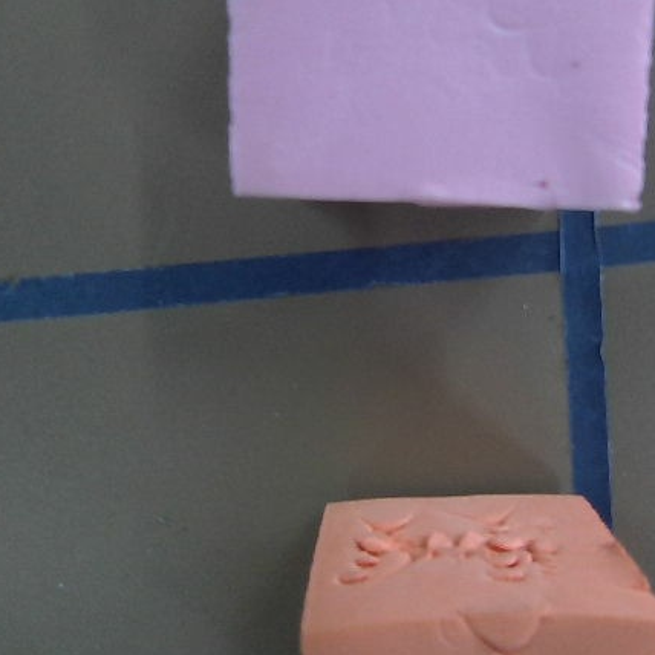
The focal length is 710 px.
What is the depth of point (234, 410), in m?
0.17
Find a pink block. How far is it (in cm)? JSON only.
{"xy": [441, 63], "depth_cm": 10.3}
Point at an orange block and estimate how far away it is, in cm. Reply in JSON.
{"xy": [484, 576], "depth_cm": 12.6}
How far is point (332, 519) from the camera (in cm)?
15.2
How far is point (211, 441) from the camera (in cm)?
17.0
